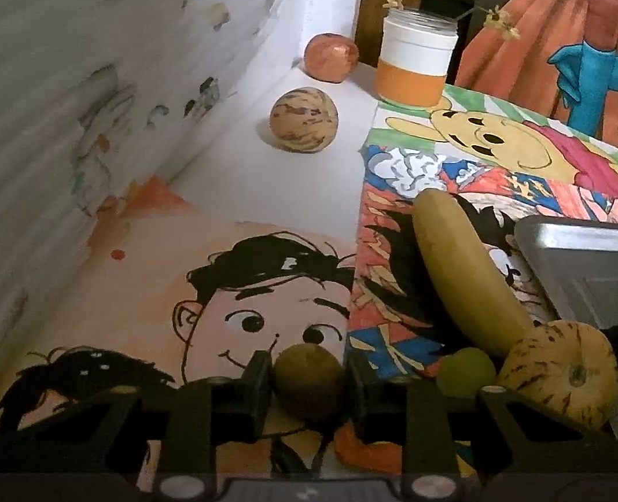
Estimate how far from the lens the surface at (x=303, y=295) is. About 0.210 m.
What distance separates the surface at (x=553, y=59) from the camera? About 0.627 m.
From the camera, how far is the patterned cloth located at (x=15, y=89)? About 0.095 m.
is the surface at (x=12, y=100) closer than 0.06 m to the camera No.
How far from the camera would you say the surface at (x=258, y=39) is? About 0.284 m.
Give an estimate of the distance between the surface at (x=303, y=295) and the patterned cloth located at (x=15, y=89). About 0.156 m.
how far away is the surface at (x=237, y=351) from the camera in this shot About 0.178 m.
